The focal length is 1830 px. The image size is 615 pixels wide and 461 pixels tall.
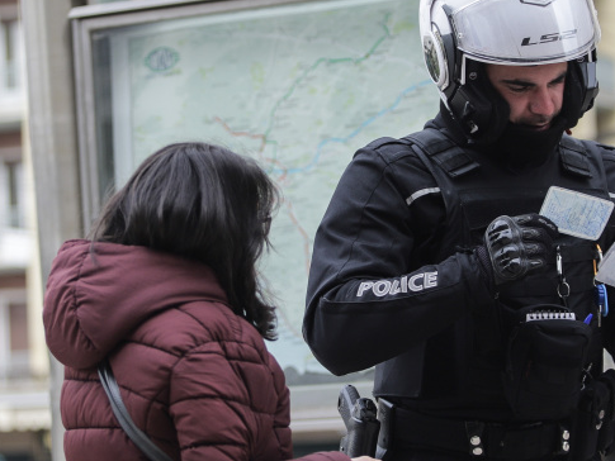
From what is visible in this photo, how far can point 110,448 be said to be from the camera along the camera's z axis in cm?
331

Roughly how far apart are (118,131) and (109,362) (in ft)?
8.06

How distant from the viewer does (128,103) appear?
5.71m

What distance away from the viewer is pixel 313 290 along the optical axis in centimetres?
346

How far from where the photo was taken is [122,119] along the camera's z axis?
5.72 metres

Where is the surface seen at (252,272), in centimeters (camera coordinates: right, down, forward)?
(-10, 8, 352)

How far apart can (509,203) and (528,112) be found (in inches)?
7.1

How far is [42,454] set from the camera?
41.4m

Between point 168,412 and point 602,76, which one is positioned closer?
point 168,412

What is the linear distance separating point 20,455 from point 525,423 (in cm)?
3888

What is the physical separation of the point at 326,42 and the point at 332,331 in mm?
2256

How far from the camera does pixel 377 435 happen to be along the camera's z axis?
3.63 m

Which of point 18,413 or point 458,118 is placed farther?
point 18,413

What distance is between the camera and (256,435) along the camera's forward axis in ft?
10.7

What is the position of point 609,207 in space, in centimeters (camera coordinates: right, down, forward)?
(56, -4, 341)

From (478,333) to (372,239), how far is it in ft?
0.91

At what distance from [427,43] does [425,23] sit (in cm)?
5

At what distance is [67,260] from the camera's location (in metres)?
3.43

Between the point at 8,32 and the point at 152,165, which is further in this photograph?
the point at 8,32

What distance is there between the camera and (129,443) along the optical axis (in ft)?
10.8

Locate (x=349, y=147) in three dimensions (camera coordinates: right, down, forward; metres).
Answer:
(0.13, -0.25, 5.50)
